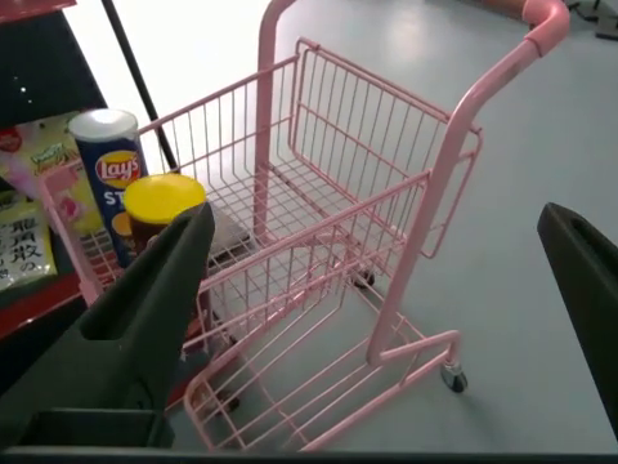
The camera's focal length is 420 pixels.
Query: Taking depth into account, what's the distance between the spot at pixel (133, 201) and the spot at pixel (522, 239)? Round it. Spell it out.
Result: One hundred thirty-seven centimetres
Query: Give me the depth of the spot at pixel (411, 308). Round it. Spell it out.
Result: One hundred twenty-five centimetres
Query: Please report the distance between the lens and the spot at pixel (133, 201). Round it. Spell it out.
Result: Thirty-seven centimetres
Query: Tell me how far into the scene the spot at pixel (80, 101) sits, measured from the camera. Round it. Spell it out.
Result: Eighty-seven centimetres
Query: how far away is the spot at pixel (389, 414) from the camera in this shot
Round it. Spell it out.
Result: One hundred six centimetres
